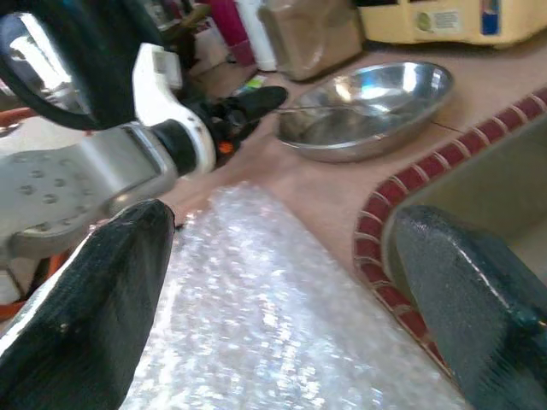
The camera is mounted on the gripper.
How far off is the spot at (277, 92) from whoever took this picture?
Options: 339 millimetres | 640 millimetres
339 millimetres
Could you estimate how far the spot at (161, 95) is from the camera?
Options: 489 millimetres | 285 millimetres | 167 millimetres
285 millimetres
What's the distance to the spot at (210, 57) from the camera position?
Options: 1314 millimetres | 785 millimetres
785 millimetres
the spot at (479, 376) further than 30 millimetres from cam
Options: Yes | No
Yes
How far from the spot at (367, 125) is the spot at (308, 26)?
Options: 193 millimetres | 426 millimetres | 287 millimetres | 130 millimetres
193 millimetres
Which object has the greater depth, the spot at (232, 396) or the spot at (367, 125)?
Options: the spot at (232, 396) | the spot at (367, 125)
the spot at (367, 125)
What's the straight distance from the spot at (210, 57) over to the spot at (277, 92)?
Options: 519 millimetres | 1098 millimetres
519 millimetres
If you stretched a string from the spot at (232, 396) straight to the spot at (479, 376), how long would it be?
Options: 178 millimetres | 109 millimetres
109 millimetres
